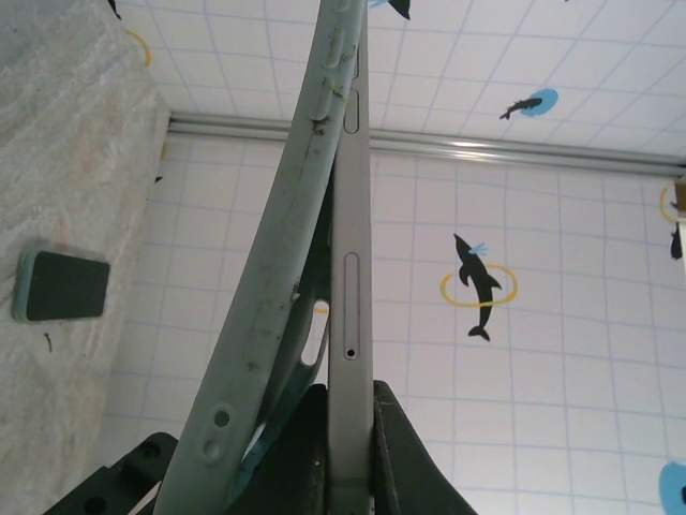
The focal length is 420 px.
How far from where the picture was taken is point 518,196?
77.5 centimetres

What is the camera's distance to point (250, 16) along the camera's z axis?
1.795 feet

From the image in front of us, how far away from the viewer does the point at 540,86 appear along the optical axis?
2.069ft

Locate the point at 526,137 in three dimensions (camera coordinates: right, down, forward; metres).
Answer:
(0.336, -0.220, 0.757)

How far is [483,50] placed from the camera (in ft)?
1.89

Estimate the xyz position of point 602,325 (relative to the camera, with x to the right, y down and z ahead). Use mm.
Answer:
(452, 114, 720)

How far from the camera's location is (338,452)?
7.3 cm

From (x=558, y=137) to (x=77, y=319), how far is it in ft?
2.63

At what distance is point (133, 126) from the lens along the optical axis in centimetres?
59.2

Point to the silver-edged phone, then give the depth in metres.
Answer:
(347,323), 0.080 metres

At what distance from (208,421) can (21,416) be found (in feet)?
1.57

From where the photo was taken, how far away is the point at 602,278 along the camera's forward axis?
0.74 metres

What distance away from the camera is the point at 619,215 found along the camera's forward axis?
77.4 cm

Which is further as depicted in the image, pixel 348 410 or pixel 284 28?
pixel 284 28

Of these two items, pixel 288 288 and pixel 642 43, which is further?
pixel 642 43

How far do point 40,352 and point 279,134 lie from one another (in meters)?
0.50

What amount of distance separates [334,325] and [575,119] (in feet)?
2.54
